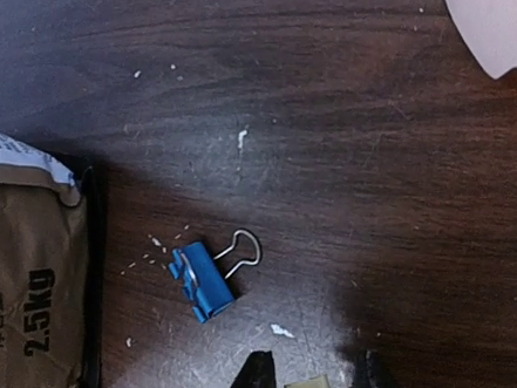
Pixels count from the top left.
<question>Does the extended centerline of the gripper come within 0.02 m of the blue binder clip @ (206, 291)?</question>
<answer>No</answer>
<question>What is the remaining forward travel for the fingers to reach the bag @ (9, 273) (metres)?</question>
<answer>0.022 m in the pointing direction.</answer>
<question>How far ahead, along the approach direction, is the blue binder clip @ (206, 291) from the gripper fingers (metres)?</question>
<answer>Around 0.035 m to go.</answer>
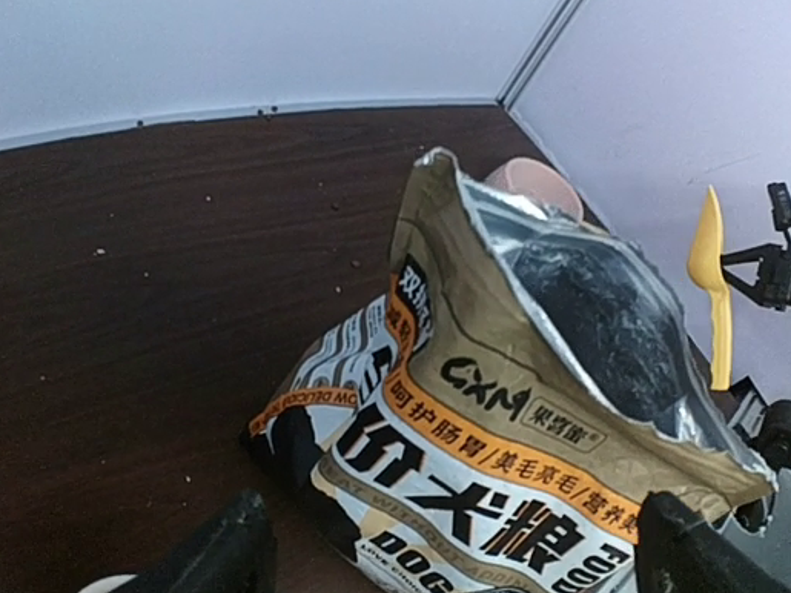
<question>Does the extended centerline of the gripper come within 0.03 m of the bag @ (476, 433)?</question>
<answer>No</answer>
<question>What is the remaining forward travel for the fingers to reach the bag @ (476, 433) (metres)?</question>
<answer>0.091 m in the pointing direction.</answer>
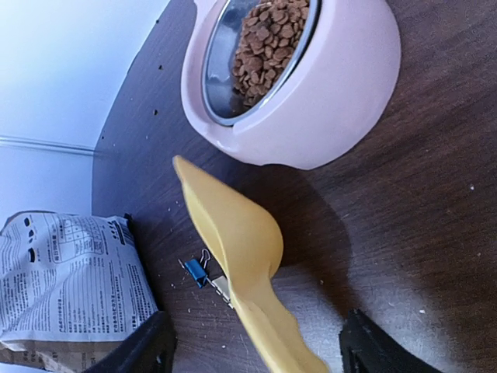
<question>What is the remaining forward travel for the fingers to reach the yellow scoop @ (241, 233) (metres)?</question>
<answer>0.047 m in the pointing direction.</answer>
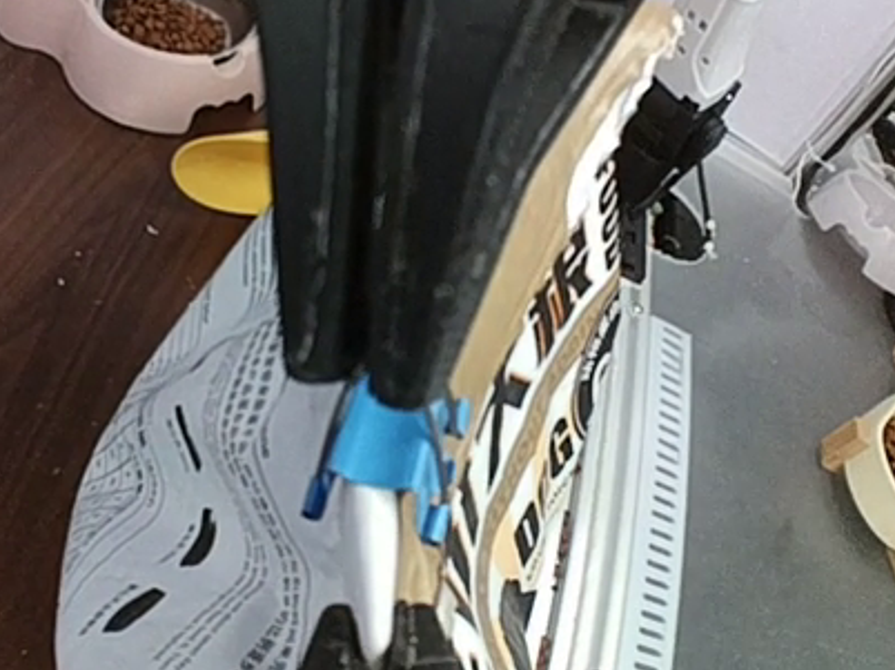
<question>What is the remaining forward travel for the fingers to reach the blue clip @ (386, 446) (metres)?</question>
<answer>0.011 m in the pointing direction.</answer>
